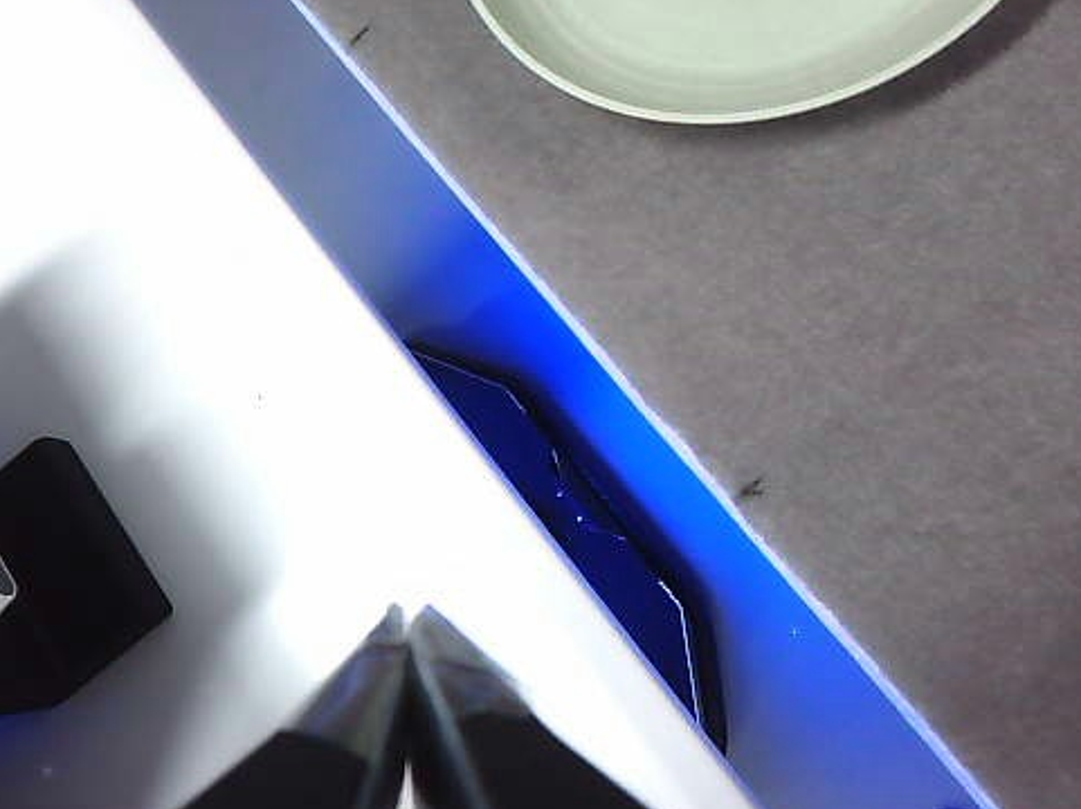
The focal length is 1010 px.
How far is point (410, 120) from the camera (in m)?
0.370
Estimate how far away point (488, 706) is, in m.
0.102
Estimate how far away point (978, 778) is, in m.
0.291
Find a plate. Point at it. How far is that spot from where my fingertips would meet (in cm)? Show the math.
Where the fingertips would meet: pixel (410, 637), depth ≈ 13.4 cm
Plate: pixel (664, 30), depth ≈ 34.3 cm
Forward = object depth - fingertip depth = 34.3 - 13.4 = 20.9 cm
Right of the fingertips ≈ 8.5 cm
Down from the fingertips ≈ -16.5 cm
Distance = sqrt(forward^2 + right^2 + down^2) = sqrt(20.9^2 + 8.5^2 + (-16.5)^2) = 28.0 cm
